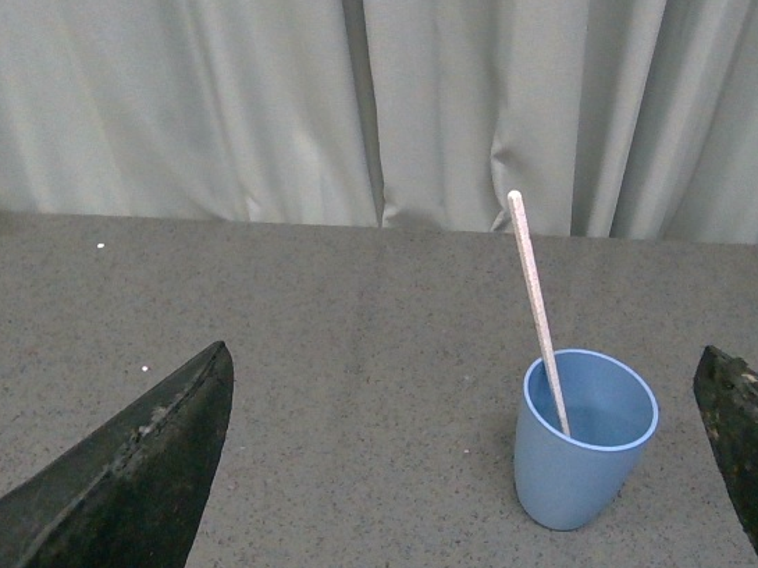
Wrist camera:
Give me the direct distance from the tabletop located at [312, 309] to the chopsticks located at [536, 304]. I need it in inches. about 11.6 inches
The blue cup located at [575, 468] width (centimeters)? about 7.3 centimeters
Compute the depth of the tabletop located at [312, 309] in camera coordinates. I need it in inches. about 21.8 inches
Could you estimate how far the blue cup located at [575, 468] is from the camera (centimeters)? about 31.9 centimeters
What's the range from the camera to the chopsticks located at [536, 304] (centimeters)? about 31.5 centimeters
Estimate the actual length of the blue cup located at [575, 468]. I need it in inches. about 4.7 inches
